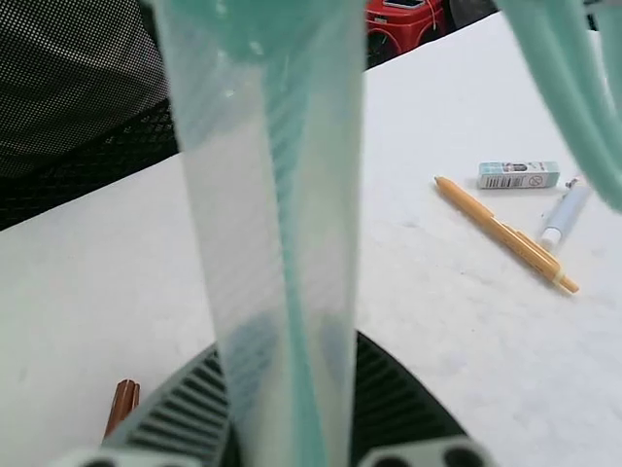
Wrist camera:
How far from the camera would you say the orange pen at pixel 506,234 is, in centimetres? The camera is 27.5cm from the orange pen at pixel 506,234.
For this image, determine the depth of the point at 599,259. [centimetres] 26.2cm.
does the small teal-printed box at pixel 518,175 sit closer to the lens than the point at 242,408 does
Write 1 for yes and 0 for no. 0
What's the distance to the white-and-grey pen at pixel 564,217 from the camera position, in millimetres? 281mm or so.
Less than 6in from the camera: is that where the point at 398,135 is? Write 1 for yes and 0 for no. 0
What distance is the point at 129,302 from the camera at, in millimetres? It's 280mm away.
